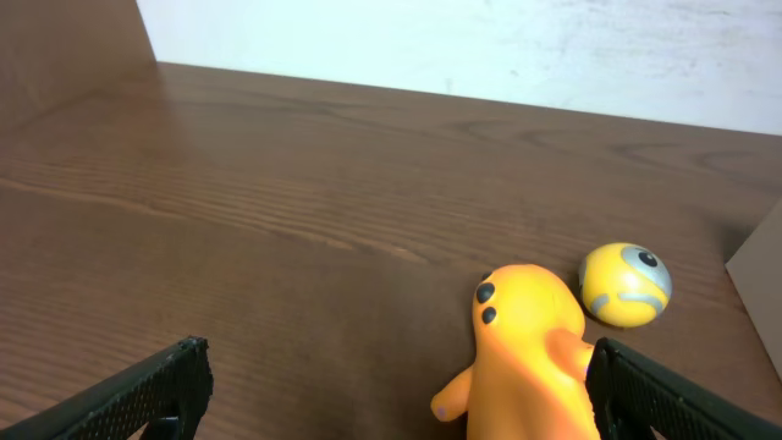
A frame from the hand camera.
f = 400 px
Q1. As the wrist camera sees it, which direction, left or right, brings the gripper toward contact with the yellow ball?
A1. right

Q2. Trimming the image upward from its lower edge, which of the yellow ball or the orange toy is the last to be trimmed off?
A2. the yellow ball

